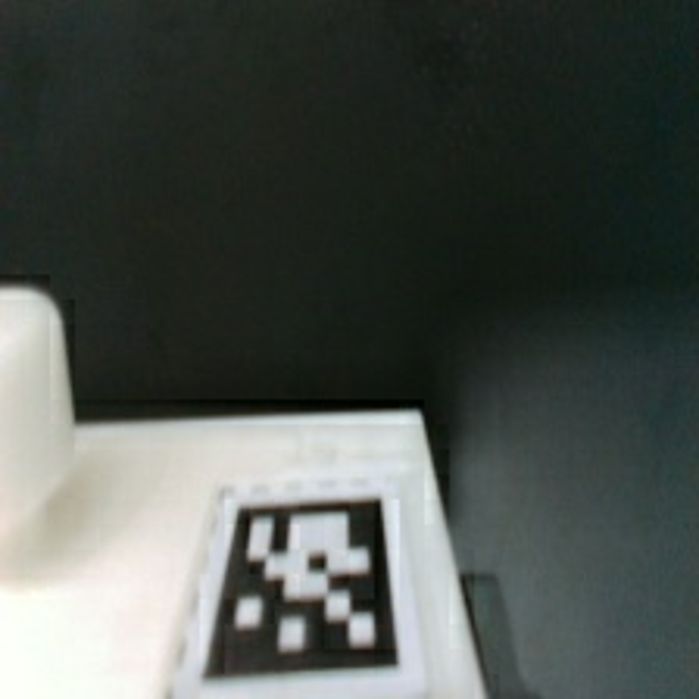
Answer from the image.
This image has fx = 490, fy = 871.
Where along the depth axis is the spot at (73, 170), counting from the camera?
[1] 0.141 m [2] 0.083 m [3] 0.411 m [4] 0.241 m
2

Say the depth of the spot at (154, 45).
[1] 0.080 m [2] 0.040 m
1

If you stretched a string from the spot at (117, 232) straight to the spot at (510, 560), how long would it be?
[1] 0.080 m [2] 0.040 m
1

